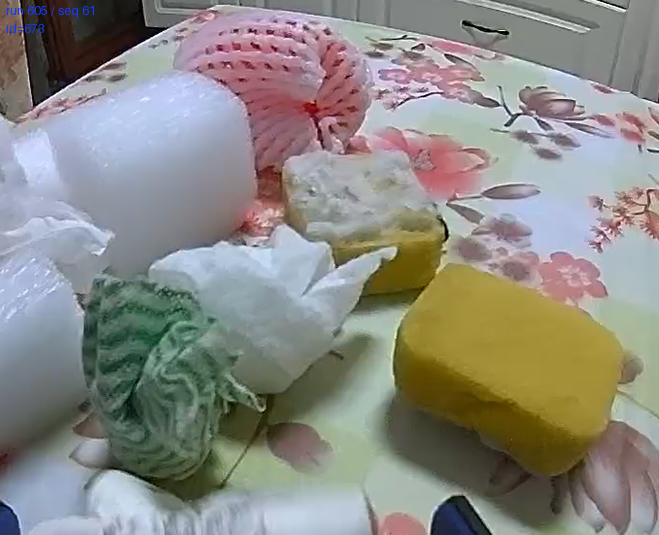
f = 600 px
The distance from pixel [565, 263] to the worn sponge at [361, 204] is 0.098 metres.
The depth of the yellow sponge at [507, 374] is 0.160 metres.
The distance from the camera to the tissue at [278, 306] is 0.166 metres.
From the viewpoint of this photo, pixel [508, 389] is 0.156 metres away.
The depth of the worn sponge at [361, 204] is 0.218 metres.
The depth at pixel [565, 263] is 0.249 metres.
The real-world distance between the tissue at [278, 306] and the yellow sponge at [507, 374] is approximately 0.067 metres.
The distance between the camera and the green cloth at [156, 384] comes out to 0.116 metres.
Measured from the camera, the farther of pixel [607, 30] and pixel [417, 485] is pixel [607, 30].
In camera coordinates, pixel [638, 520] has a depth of 0.160 metres.
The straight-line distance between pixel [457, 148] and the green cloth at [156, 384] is 0.241 metres.
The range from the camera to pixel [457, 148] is 0.315 metres.
